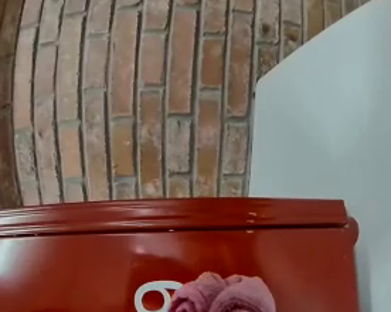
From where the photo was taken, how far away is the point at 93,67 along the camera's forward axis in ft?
1.51

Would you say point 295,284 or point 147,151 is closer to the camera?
point 295,284

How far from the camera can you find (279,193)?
1.065ft

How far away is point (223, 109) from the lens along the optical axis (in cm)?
47.6

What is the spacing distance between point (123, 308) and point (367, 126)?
0.24m

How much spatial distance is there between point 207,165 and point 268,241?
1.131 ft

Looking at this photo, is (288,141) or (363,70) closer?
(363,70)

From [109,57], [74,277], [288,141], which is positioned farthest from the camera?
[109,57]

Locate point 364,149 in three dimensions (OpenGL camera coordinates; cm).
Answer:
(14.9, 1.6, -16.4)

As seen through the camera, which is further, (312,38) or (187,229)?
(312,38)

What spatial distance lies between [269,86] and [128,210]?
358 millimetres

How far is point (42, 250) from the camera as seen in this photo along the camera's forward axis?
123mm

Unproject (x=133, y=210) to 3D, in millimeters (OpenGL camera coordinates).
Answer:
(-42, -35, -140)

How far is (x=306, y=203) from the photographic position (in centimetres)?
14.9

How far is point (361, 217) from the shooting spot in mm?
152

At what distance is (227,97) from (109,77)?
249 millimetres

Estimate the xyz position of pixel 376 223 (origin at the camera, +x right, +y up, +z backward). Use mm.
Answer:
(150, -45, -136)

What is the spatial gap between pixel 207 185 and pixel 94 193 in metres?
0.25

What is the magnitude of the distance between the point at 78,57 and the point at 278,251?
53.4 cm

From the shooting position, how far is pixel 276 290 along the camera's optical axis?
4.51 inches

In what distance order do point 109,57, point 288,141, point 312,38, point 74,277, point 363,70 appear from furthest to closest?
1. point 109,57
2. point 288,141
3. point 312,38
4. point 363,70
5. point 74,277

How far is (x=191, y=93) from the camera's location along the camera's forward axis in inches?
18.59

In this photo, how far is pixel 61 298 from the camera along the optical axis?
0.11 metres
